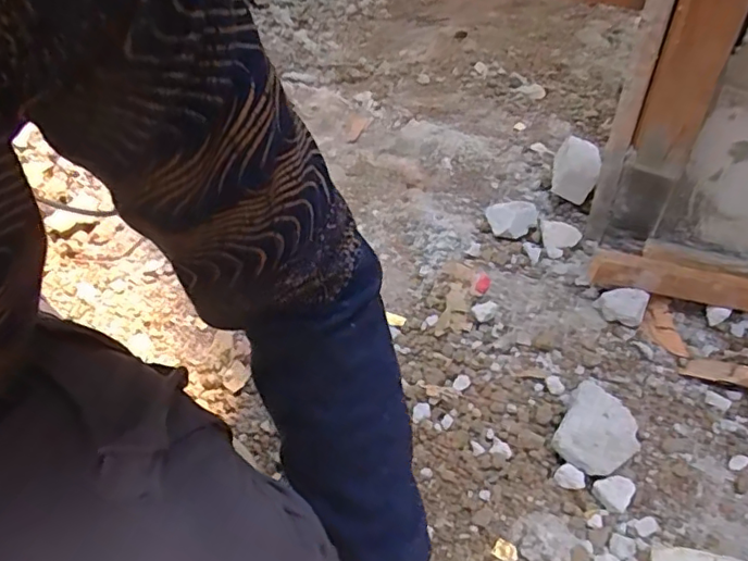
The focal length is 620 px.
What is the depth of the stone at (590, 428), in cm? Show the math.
Edge pixels: (570, 399), (639, 449)
Actual size ≈ 7.8 cm
Apparent size = sqrt((639 - 570)^2 + (449 - 399)^2) = 85 px
Distance = focal length * actual size / apparent size = 620 * 7.8 / 85 = 56.9 cm
